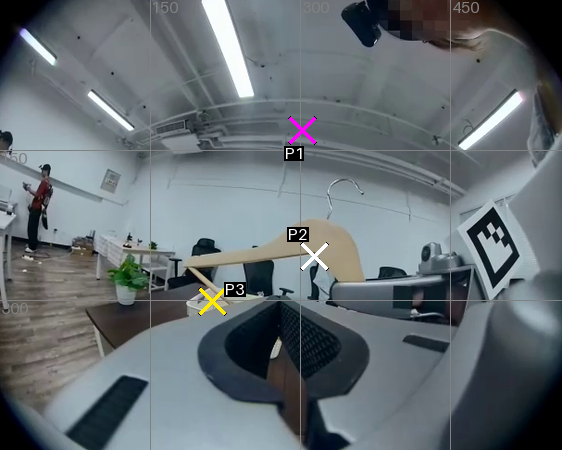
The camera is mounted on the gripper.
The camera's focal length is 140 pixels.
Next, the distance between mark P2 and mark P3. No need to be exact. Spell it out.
One hundred seventy-five centimetres.
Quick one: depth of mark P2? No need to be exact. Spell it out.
Two hundred eleven centimetres.
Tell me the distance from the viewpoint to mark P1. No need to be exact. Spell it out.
Two hundred thirty-eight centimetres.
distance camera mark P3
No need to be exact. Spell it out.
Fifty-nine centimetres.
